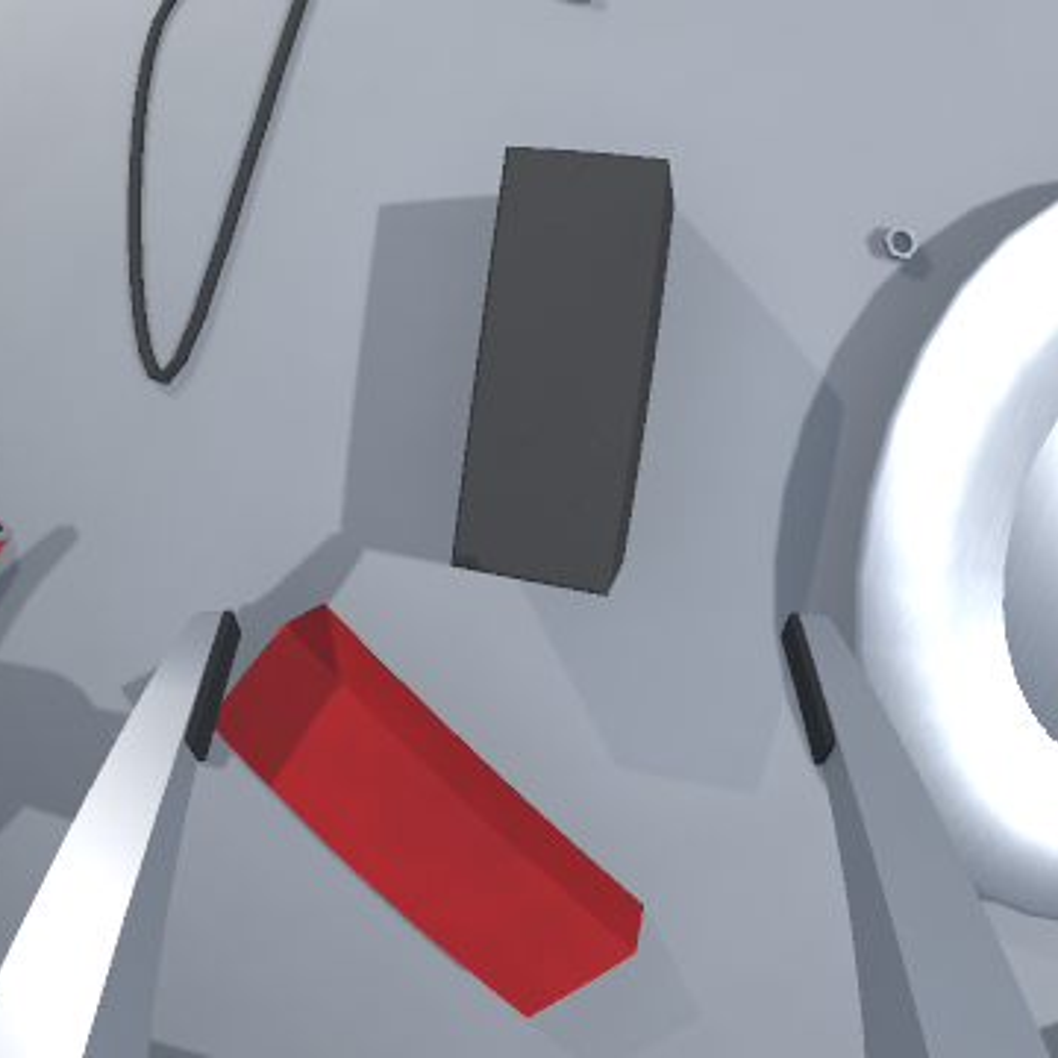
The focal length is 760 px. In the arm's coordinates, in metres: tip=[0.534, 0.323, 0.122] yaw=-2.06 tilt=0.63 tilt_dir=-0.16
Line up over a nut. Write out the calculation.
Nut: at (906, 236)
Spot straight below the gripper: (581, 544)
Offset right in the picture ~ 0.097 m
Offset up in the picture ~ 0.092 m
Picture right, in the arm's axes = (cos(yaw), sin(yaw)) = (cos(-2.06), sin(-2.06)) = (-0.470, -0.883)
Picture up, in the arm's axes = (-sin(yaw), cos(yaw)) = (0.883, -0.470)
Move = offset right * picture right + offset up * picture up = 0.097 * (-0.470, -0.883) + 0.092 * (0.883, -0.470) = (0.036, -0.129) m
Target = tip + move = (0.534, 0.323) + (0.036, -0.129) = (0.570, 0.194) m
Distance to move = sqrt(0.036**2 + (-0.129)**2) = 0.134 m
Already lined up (within 0.02 m)? 0.134 >= 0.02, so no
